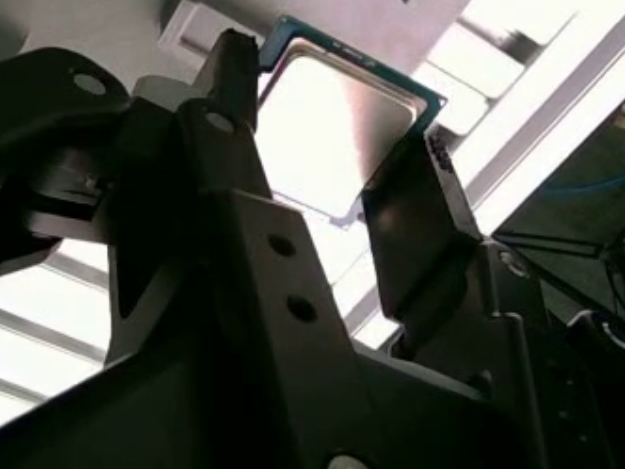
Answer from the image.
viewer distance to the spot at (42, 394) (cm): 32.9
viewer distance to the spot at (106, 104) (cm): 10.4
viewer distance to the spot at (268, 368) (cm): 7.2
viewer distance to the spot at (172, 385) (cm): 7.4
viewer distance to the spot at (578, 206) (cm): 138.9
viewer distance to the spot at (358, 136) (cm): 14.7
